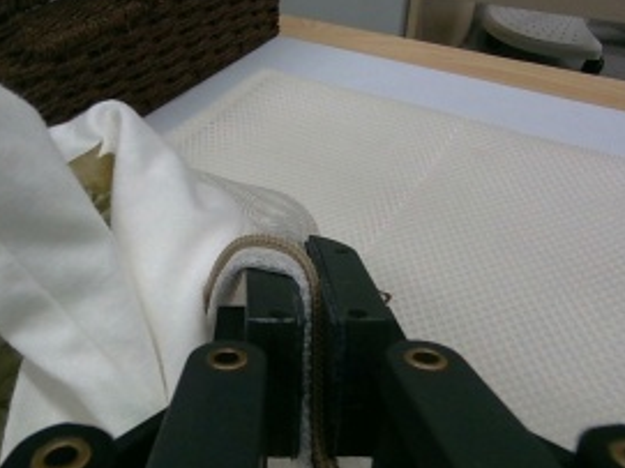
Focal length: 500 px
> What's the z-distance of pixel x=3, y=72 from the camera?
23.7 cm
> Depth-wise, pixel x=568, y=344 or pixel x=236, y=93: which comes first?
pixel x=568, y=344
> Find the distance between pixel x=497, y=310 and the camera.
21.1 cm
